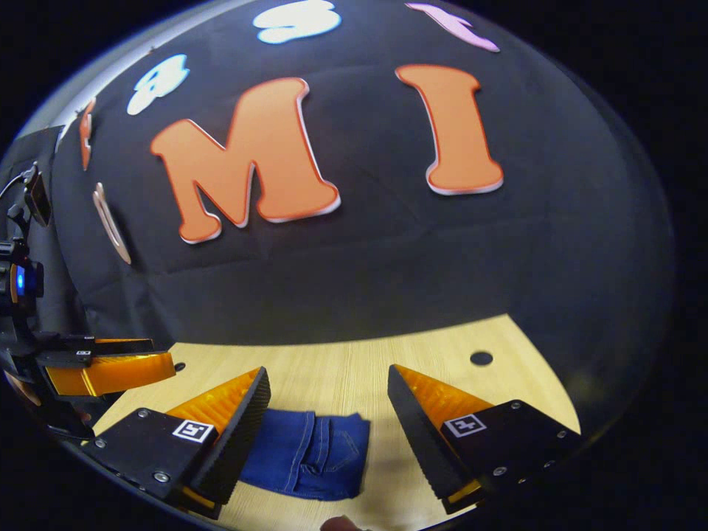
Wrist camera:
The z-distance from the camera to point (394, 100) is 32.6 cm.
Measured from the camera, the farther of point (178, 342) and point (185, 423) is point (178, 342).
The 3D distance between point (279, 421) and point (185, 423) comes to 41.7 cm.
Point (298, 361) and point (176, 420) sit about 56.2 cm from each other.
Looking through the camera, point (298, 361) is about 56.7 cm away.
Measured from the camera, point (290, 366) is 54.7 cm away.
